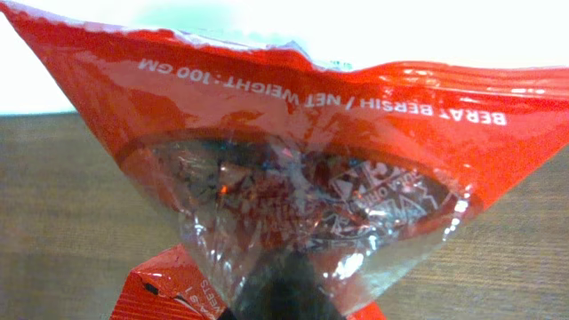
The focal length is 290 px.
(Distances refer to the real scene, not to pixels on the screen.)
### Straight-line distance, point 475,20 to point 470,290?
215 mm

### In this picture, how far from the camera is point 470,290?
197 mm

### What depth does the camera see point 554,254 at?
194 mm

### Point 76,190 is how far from the camera?
289 mm

### Quick one: point 263,300 nearer the lens than point 475,20?
yep

